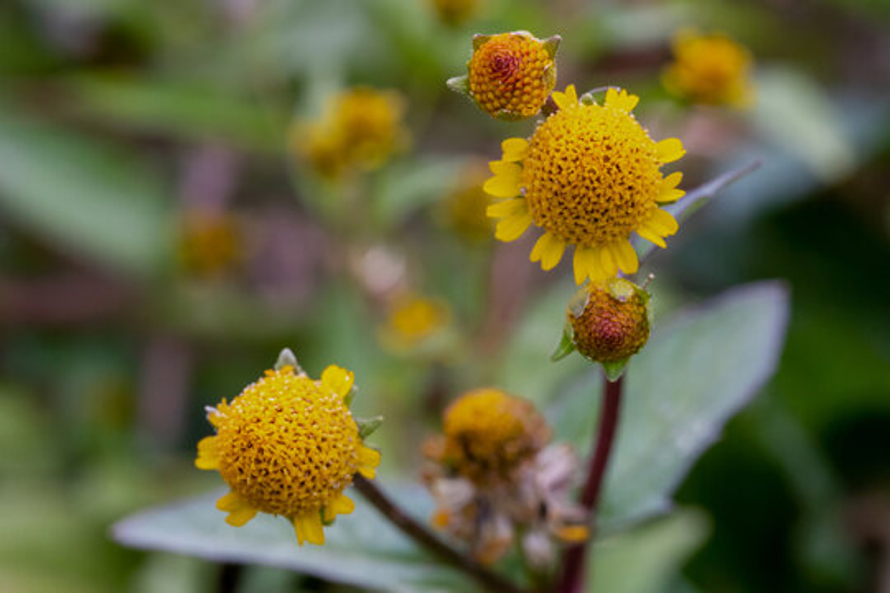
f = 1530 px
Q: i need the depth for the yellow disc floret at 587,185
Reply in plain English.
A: 9.3 centimetres, roughly.
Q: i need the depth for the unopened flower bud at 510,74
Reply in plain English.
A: 9.1 centimetres, roughly.
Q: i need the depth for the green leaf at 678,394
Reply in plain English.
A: 12.0 centimetres, roughly.
